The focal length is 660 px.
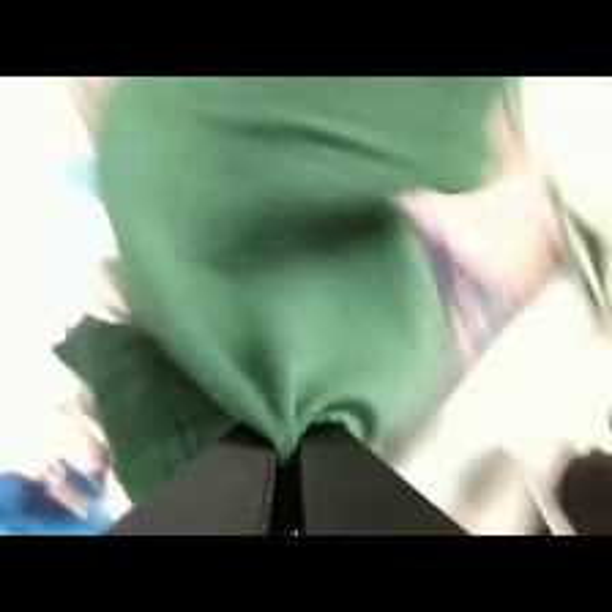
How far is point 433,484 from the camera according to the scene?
0.65 meters

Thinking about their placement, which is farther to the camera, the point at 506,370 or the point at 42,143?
the point at 506,370

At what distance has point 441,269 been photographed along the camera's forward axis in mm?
718

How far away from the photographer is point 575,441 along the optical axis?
0.76 meters

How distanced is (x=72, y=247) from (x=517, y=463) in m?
0.52

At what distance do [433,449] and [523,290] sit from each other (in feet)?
0.81

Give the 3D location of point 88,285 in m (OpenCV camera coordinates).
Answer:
(-0.145, -0.023, 0.486)

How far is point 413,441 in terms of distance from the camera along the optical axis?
649mm

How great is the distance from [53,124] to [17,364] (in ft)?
0.59

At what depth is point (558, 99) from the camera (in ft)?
2.76

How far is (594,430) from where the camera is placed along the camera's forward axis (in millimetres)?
767

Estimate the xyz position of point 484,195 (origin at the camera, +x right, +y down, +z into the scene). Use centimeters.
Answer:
(23.8, -14.4, 78.2)

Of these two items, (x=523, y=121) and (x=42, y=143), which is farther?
(x=523, y=121)

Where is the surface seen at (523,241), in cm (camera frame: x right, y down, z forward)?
(29.1, -9.1, 80.3)

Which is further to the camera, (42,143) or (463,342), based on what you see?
(463,342)

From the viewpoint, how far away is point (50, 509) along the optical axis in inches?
17.27

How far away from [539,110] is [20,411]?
2.292 ft

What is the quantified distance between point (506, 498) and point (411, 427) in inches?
5.65

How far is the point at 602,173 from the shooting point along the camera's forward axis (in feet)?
2.83

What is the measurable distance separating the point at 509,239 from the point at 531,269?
4.7cm

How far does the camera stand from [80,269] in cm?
48.5
